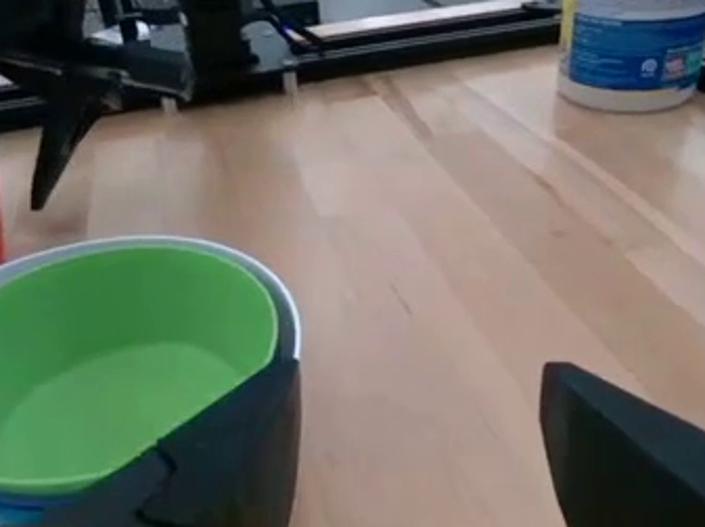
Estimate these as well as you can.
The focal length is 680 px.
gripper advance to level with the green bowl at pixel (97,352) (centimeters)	17
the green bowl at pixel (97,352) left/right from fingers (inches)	left: 5
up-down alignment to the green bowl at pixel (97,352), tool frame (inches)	down: 3
